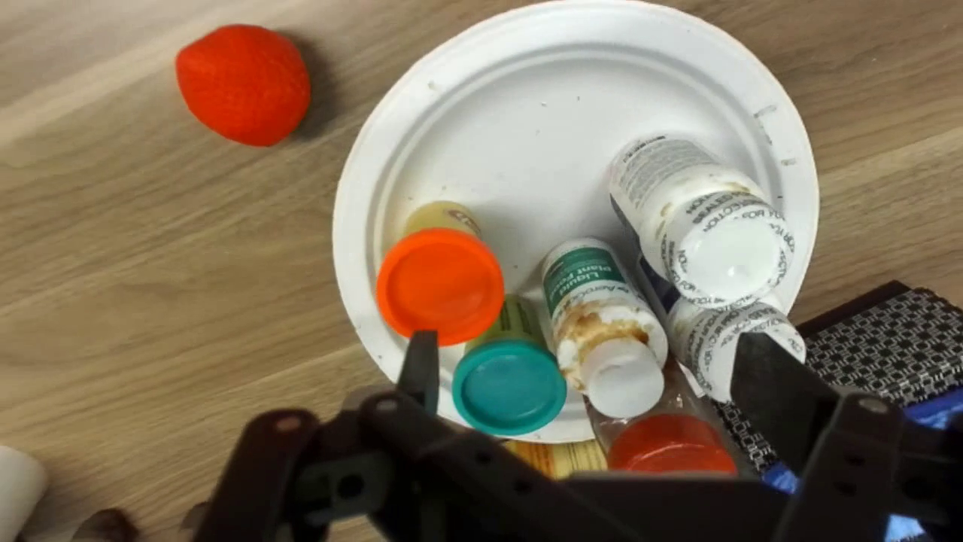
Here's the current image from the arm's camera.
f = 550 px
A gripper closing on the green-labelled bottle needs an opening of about 40 mm.
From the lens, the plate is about 242 mm away.
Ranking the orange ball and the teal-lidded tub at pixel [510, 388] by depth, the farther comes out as the teal-lidded tub.
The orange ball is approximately 45 mm in width.
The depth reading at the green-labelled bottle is 215 mm.
